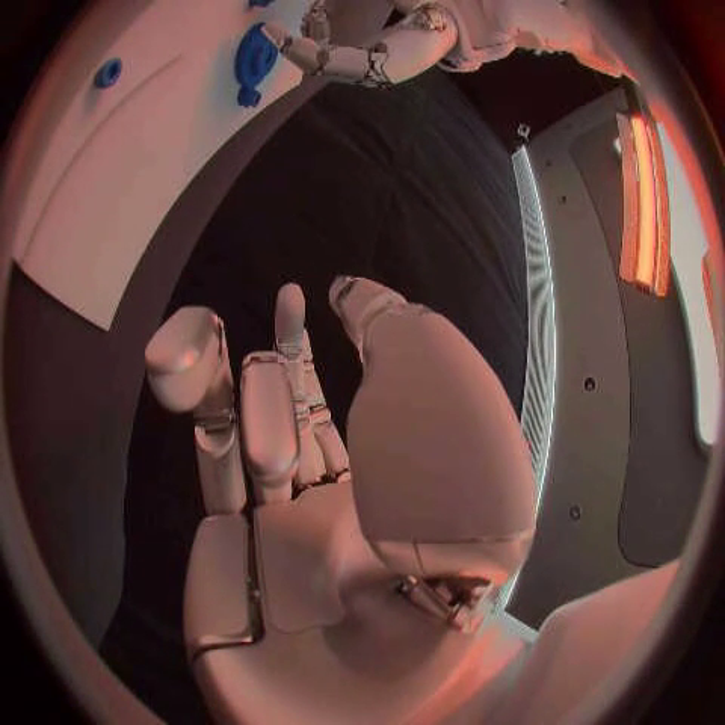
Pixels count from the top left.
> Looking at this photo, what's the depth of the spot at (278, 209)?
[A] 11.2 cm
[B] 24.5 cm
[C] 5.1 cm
[B]
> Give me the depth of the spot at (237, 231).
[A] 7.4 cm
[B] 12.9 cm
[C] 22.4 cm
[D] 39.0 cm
[C]
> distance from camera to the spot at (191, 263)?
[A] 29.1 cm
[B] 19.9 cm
[B]
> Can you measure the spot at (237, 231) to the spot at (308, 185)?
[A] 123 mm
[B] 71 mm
[A]
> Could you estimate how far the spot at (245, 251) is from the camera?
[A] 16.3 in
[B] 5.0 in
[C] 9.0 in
[C]
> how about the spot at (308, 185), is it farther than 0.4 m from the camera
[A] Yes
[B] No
[B]
